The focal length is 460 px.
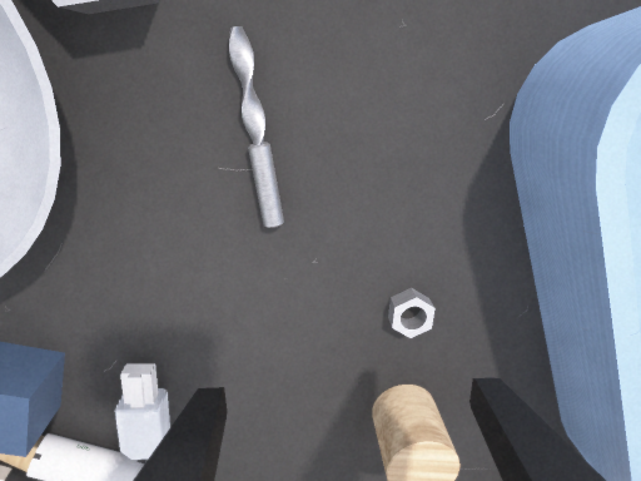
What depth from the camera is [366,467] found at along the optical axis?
21.8 centimetres

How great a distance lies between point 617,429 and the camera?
15.7 cm

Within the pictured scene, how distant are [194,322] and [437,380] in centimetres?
10.8

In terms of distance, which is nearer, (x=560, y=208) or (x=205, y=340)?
(x=560, y=208)

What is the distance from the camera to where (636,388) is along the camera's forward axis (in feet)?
0.478

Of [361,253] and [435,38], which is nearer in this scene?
[435,38]

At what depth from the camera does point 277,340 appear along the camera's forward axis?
0.189 metres

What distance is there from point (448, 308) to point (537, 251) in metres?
0.041

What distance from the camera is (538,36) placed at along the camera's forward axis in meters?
0.153

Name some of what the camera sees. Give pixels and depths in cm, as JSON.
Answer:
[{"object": "nut", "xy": [413, 322], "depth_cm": 18.6}, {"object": "plug", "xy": [142, 412], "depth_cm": 18.1}, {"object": "cylinder", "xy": [413, 436], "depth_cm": 17.4}, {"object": "marker", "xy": [74, 461], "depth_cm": 18.9}, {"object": "cube", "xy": [28, 395], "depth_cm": 16.1}]

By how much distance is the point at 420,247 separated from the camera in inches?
7.02

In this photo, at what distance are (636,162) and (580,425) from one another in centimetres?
10.9

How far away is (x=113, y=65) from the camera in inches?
5.84

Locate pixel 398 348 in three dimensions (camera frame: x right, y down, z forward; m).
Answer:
(0.033, 0.046, 0.195)

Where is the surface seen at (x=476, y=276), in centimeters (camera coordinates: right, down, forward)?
(6.3, 1.4, 18.4)

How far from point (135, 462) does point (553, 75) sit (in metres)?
0.220

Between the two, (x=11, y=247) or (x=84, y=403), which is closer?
(x=11, y=247)

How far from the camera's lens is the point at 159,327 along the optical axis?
0.184 metres
